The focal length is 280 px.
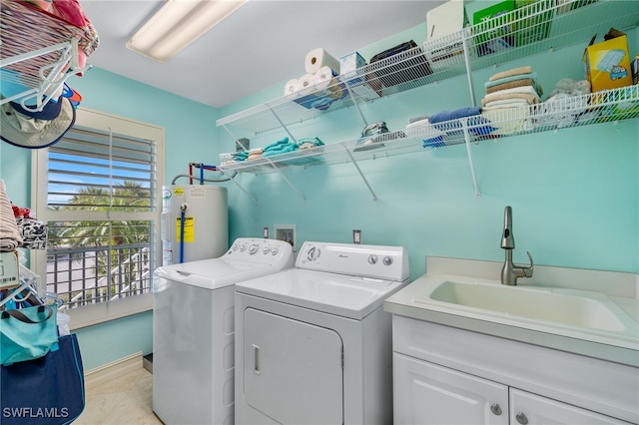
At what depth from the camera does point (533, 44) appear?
1.40m

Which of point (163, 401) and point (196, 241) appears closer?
point (163, 401)

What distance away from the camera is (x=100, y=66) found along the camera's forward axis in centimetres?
225

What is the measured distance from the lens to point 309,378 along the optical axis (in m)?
1.26

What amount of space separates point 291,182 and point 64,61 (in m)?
1.80

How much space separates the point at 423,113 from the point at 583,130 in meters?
0.79

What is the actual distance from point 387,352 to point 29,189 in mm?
2638

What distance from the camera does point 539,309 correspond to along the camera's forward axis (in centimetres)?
130

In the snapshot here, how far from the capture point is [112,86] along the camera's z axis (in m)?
2.37

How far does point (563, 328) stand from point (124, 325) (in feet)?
9.80

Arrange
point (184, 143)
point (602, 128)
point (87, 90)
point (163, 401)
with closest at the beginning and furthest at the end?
point (602, 128), point (163, 401), point (87, 90), point (184, 143)

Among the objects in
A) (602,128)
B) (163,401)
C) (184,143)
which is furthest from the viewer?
(184,143)

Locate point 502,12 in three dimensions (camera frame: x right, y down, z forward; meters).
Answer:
(0.83, -0.90, 1.26)

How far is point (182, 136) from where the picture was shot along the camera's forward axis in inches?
112

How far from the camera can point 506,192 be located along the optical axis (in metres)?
1.54

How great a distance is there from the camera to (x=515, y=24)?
1.28m

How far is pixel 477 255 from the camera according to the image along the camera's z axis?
1.60 metres

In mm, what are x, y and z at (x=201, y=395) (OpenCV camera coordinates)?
(-678, 1051, 1596)

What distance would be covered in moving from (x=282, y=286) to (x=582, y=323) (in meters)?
1.38

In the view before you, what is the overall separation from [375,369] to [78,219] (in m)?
2.41

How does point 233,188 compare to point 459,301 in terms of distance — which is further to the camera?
point 233,188

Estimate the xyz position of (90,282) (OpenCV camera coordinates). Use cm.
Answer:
(-182, 56, 221)

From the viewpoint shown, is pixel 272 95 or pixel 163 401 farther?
pixel 272 95
